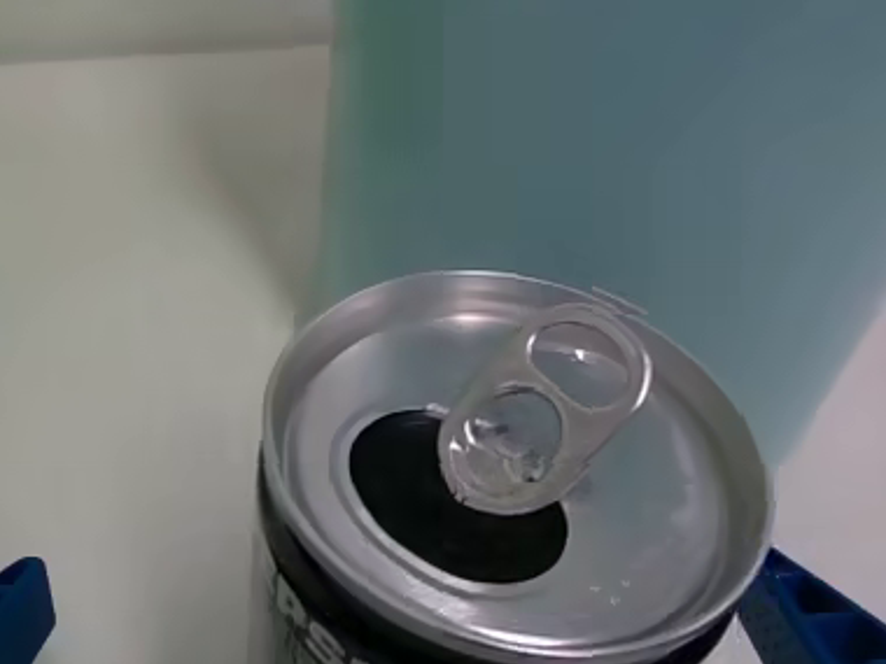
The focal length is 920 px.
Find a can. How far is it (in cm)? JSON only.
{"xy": [474, 564], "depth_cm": 8.4}
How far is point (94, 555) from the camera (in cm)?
19.8
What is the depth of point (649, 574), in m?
0.085
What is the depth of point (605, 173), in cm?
17.0
